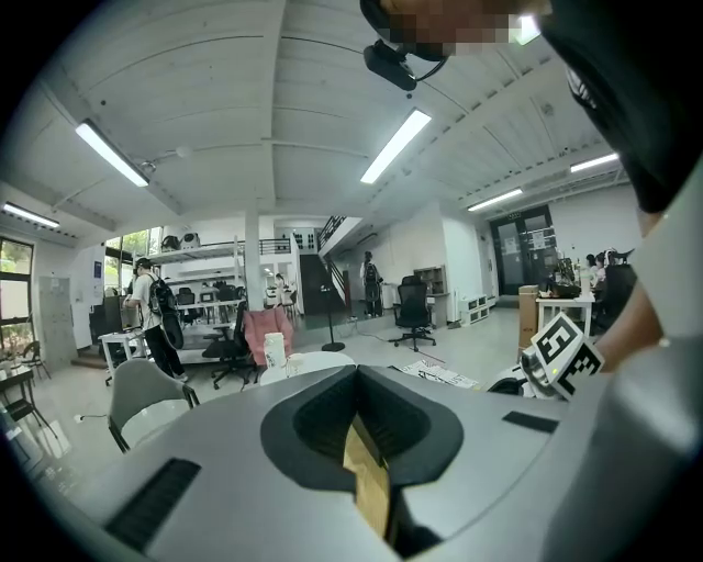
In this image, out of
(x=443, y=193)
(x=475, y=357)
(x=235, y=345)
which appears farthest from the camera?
(x=443, y=193)

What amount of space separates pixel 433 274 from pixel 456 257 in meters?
0.671

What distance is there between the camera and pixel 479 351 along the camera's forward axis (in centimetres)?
201.6

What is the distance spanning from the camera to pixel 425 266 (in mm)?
3824

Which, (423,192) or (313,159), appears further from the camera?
(423,192)

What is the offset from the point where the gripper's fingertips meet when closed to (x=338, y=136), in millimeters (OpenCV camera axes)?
(-203, -1820, 1525)

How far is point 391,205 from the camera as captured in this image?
12.083ft

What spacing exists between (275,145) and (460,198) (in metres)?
3.893

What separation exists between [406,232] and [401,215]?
485 mm

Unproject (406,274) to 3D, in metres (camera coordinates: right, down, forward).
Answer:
(1.403, -0.187, 4.365)

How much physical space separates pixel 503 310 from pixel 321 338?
473.0 centimetres

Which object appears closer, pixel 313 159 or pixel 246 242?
pixel 313 159

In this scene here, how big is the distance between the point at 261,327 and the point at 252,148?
2.437 metres

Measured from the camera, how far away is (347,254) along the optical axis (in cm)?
593.7

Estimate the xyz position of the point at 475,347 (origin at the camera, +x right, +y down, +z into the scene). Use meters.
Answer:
(1.870, 1.024, 2.166)

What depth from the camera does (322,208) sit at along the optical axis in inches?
125.60

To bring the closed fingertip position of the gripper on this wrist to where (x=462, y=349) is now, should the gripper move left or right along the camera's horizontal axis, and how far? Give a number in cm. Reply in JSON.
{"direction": "right", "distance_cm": 166.2}

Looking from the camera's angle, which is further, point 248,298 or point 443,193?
point 443,193

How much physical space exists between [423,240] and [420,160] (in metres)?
2.039

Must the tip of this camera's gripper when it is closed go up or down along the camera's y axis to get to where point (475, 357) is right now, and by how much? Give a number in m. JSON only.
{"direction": "down", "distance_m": 1.003}

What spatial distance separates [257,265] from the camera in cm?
268.5

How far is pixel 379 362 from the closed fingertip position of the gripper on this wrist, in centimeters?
245.7

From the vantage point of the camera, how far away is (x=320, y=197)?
304.5 cm

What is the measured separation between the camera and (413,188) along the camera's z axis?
9.696ft

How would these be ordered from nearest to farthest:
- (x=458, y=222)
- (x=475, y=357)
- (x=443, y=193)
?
1. (x=475, y=357)
2. (x=443, y=193)
3. (x=458, y=222)

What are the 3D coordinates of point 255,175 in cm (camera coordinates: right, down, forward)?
(-150.5, -162.1, 204.3)

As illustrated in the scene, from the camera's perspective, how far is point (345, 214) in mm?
3421
